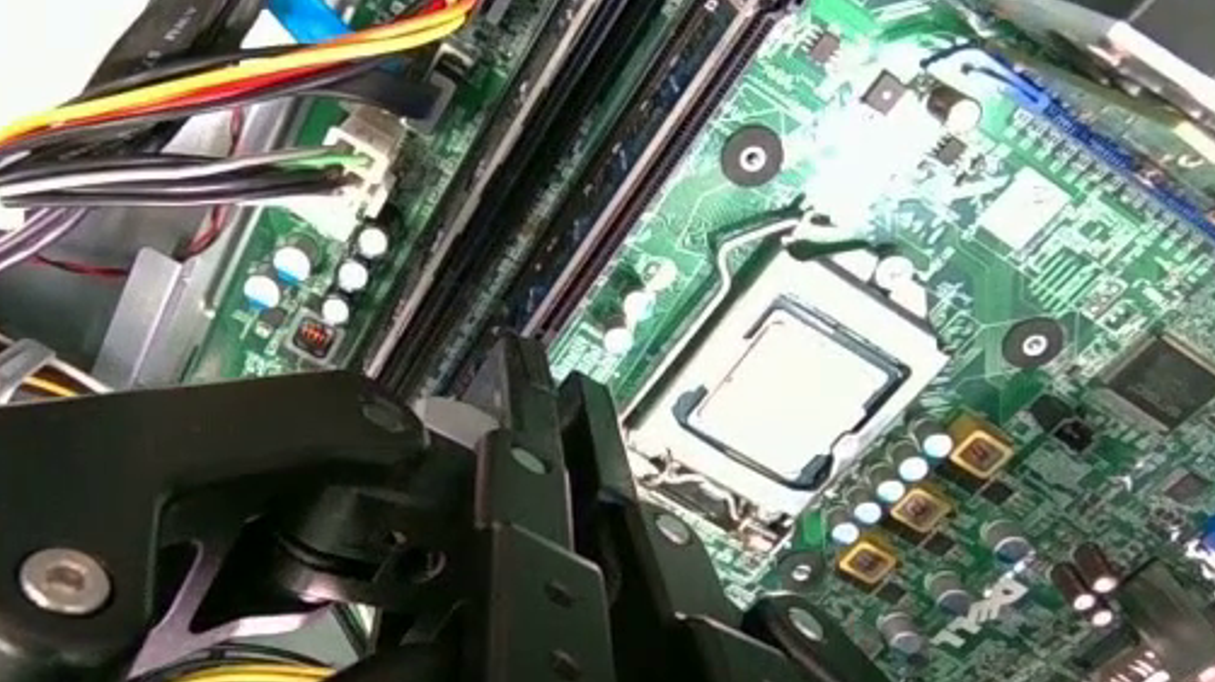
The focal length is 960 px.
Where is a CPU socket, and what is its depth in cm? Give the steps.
Pixel: (792, 378)
Opposite edges: (701, 472), (880, 292)
Apparent span = √((880 − 701)² + (472 − 292)²) = 254 px
Physical span ≈ 5.5 cm
Depth = focal length × physical span ÷ apparent span = 960 × 5.5 ÷ 254 = 20.8 cm
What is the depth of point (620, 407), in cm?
22.0
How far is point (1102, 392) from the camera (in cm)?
20.9
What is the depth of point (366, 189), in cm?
17.9
